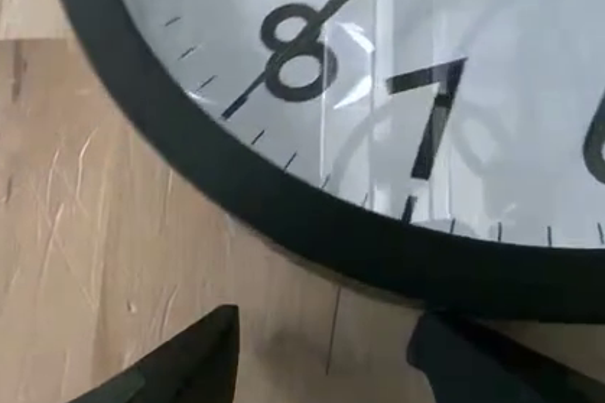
Prompt: How far forward until the jaws are level with the clock at x=426, y=165? A rough figure will do. Tell me briefly.
Response: The clock at x=426, y=165: 2 centimeters.

Prompt: Is the target, the clock at x=426, y=165, left or right of where the fingers are? Tell me briefly.
Response: From what I can see, right.

Prompt: In the end effector's frame, where vertically is the clock at x=426, y=165 compared with the gripper's line of pointing? A rough figure will do. Tell me briefly.
Response: That's 3 centimeters up, gripper frame.

